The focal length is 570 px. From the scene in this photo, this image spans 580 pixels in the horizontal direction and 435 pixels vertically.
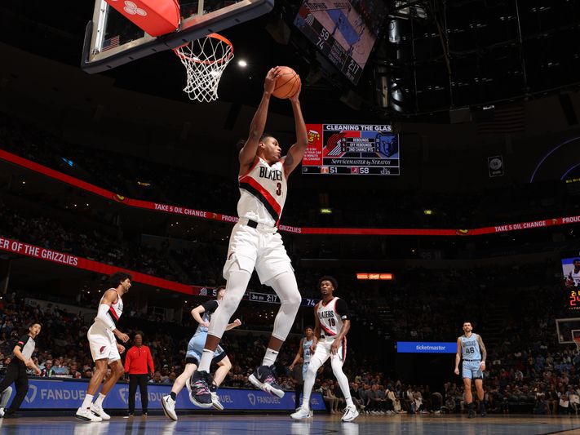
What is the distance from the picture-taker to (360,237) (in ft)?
125

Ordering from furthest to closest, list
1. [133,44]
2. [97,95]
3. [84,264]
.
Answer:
1. [97,95]
2. [84,264]
3. [133,44]

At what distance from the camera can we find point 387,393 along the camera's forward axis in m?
21.0

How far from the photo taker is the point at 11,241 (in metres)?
21.3

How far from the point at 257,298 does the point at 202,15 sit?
22.4 meters

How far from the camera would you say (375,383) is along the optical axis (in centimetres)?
2132

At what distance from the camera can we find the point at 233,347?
26109 millimetres

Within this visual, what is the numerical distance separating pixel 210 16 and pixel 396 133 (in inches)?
656

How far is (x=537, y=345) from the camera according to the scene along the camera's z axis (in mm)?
25463

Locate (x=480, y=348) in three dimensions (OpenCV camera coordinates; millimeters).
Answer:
(3820, 2623, 11408)

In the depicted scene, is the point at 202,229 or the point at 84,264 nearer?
the point at 84,264

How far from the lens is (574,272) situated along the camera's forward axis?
26.8m

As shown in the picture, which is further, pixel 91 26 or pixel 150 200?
pixel 150 200

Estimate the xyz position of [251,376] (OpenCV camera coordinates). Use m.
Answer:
(-0.34, 1.41, 5.02)

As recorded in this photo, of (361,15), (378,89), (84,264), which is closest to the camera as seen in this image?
(361,15)

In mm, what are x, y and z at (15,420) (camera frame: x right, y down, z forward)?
(-3737, 2769, 7699)

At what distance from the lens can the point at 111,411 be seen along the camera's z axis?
11976 mm

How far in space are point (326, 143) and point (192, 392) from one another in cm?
2200

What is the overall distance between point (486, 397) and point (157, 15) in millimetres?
19106

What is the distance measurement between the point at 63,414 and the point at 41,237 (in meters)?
14.3

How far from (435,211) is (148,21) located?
3098 centimetres

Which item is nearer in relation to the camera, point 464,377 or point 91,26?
point 91,26

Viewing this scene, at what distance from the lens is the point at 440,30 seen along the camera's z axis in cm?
1772
